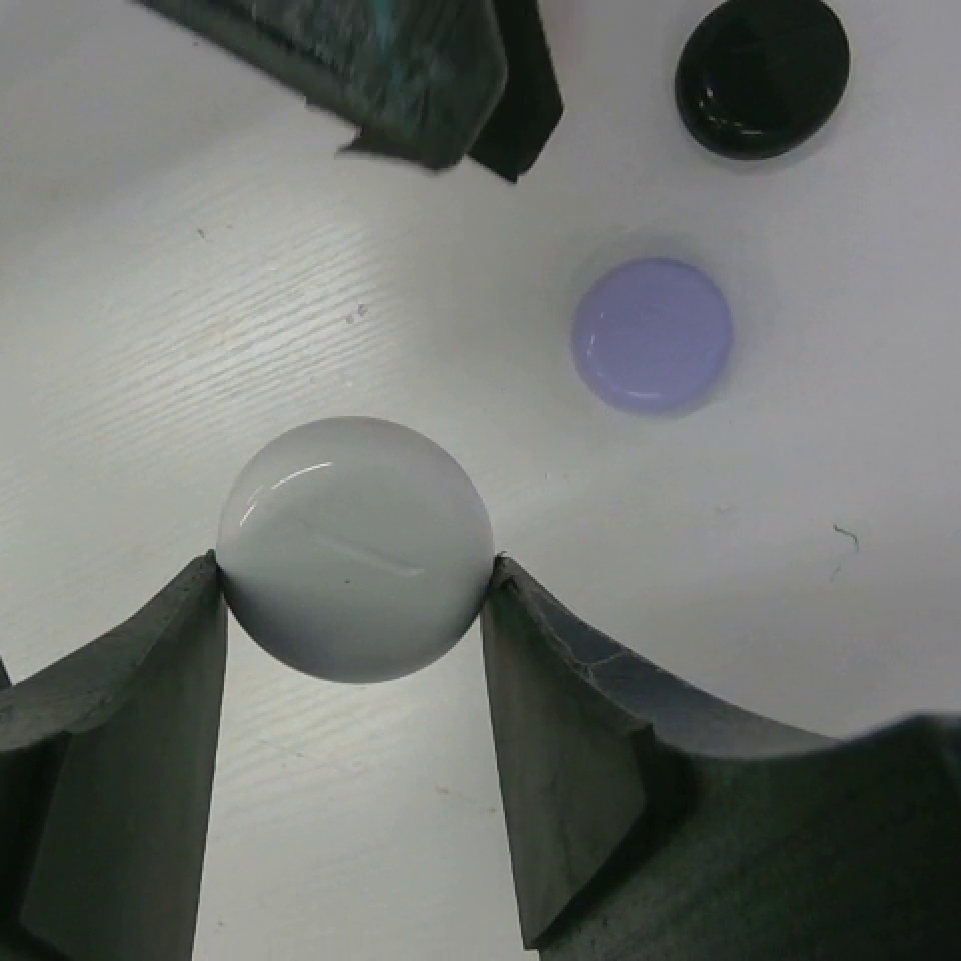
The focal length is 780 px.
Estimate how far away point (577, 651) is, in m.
0.10
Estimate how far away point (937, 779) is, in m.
0.04
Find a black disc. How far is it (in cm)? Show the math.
Pixel: (761, 79)
Opposite edges: (677, 80), (845, 80)
Apparent span = 845 - 677 = 168 px
Physical span ≈ 4.7 cm
Distance = focal length · physical span / apparent span = 780 · 4.7 / 168 = 21.8 cm
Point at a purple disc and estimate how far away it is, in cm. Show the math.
Pixel: (655, 321)
Opposite edges: (571, 336), (731, 336)
Apparent span = 731 - 571 = 160 px
Physical span ≈ 4.8 cm
Distance = focal length · physical span / apparent span = 780 · 4.8 / 160 = 23.4 cm
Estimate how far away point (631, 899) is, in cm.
6.9
